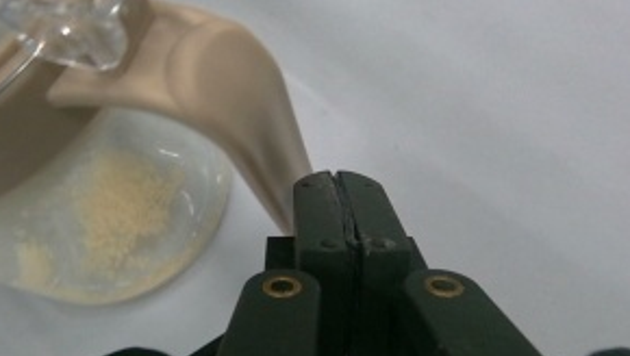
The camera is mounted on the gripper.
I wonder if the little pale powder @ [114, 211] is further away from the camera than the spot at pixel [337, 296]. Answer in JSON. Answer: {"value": true}
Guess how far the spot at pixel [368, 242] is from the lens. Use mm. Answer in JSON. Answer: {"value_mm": 76}
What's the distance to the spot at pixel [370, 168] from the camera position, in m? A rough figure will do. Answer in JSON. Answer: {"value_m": 0.16}
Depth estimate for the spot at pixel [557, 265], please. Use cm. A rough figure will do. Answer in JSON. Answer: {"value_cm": 14}
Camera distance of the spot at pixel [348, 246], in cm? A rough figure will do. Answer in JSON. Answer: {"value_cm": 8}
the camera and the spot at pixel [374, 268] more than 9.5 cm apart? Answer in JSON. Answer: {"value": false}
